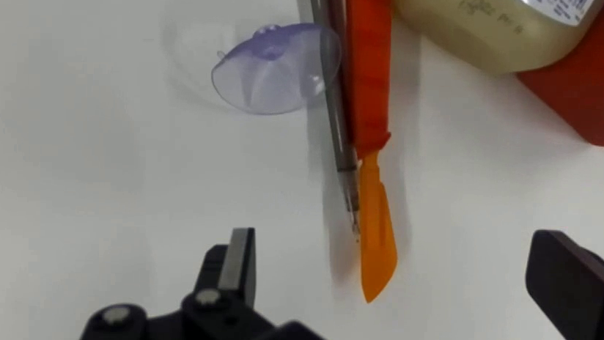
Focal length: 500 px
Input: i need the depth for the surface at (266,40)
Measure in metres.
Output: 0.191 m
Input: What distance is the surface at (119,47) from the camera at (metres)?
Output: 0.187 m
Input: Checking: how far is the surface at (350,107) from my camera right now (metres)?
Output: 0.194 m
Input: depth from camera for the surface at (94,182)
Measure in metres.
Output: 0.193 m
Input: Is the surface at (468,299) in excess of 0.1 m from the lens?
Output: Yes
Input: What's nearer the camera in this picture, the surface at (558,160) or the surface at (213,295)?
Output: The surface at (213,295)
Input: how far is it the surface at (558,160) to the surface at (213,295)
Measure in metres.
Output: 0.170 m
